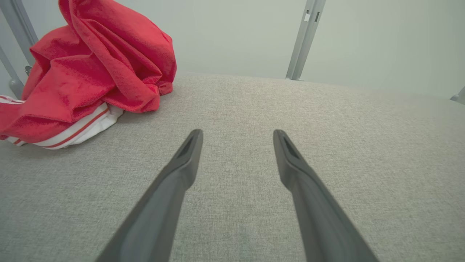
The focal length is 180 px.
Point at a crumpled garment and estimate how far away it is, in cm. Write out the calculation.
Pixel: (94, 69)
Edge pixels: (51, 149), (136, 12)
Size in pixels = sqrt((136 - 51)^2 + (149 - 12)^2) = 161 px
Real size: about 18.0 cm
Depth = focal length * real size / size in pixels = 180 * 18.0 / 161 = 20.1 cm
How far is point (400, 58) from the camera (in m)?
0.701
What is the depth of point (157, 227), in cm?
6.1
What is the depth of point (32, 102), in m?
0.173
